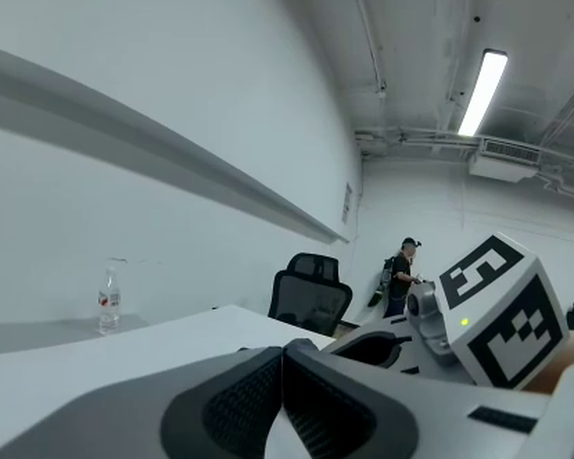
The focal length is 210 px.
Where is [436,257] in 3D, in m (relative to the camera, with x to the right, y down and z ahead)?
(2.278, 0.384, 2.799)

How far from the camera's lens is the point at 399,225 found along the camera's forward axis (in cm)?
312.4

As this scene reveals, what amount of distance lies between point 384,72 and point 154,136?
2.448 meters

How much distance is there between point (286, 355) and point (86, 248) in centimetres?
83.3

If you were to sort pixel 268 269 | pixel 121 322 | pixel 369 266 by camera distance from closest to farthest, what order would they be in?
pixel 121 322 < pixel 268 269 < pixel 369 266

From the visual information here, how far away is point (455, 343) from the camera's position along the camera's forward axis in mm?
77

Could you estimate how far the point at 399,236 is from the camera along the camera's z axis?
3.092 meters

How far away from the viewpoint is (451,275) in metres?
0.126

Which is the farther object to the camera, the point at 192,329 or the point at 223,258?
the point at 223,258

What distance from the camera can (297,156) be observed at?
59.05 inches

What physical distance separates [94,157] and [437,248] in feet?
12.359

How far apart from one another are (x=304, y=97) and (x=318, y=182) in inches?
28.54

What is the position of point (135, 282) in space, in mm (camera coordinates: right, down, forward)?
(-619, 205, 718)

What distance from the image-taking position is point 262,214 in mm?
1455

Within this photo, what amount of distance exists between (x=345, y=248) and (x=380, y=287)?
81.0 centimetres

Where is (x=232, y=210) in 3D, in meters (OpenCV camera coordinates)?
(-0.318, -0.116, 1.195)

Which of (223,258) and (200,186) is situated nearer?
(200,186)

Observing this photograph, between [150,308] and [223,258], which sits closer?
[150,308]

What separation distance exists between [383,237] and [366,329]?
3362 millimetres

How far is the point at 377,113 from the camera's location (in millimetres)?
2436

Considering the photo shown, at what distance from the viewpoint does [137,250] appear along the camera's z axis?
0.730 metres

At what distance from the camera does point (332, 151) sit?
7.006 feet

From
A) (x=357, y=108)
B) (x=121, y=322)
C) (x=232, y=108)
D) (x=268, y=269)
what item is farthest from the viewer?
(x=357, y=108)
